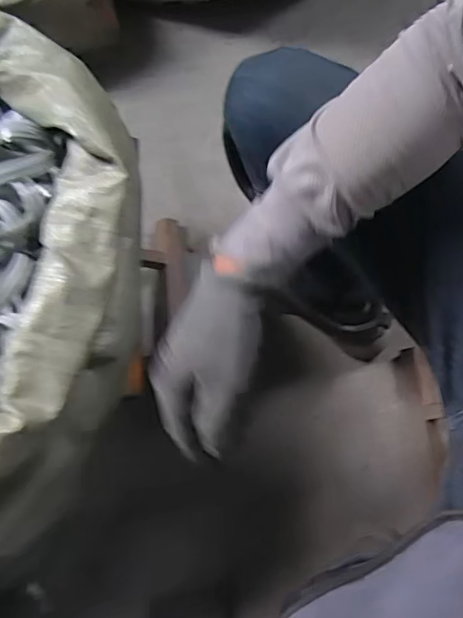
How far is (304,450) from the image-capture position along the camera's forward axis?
816 millimetres

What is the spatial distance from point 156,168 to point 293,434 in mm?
539

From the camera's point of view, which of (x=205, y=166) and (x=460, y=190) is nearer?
(x=460, y=190)

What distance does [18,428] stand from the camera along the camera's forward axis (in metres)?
0.419

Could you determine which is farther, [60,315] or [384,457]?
[384,457]

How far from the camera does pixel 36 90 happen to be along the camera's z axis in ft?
1.617

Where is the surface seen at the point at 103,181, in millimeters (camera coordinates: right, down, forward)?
(-109, -118, 467)

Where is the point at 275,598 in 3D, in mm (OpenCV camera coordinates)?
(74, 391, 777)

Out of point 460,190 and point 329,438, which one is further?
point 329,438

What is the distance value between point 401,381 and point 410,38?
59.7 cm

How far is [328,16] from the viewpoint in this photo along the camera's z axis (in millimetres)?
1016

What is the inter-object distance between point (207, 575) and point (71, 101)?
652 mm

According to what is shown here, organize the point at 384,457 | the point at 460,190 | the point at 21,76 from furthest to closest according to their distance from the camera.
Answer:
1. the point at 384,457
2. the point at 21,76
3. the point at 460,190

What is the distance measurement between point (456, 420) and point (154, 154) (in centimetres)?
75.6

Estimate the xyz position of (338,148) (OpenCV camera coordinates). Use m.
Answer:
(0.080, -0.119, 0.350)

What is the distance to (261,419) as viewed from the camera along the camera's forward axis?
840 millimetres

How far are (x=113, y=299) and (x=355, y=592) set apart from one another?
12.26 inches

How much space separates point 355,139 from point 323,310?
17.03 inches

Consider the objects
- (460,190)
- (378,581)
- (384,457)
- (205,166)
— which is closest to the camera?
(378,581)

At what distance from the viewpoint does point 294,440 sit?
820 millimetres

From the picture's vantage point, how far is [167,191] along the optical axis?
0.962 meters

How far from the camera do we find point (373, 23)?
1.020 metres

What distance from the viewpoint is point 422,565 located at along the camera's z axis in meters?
0.368
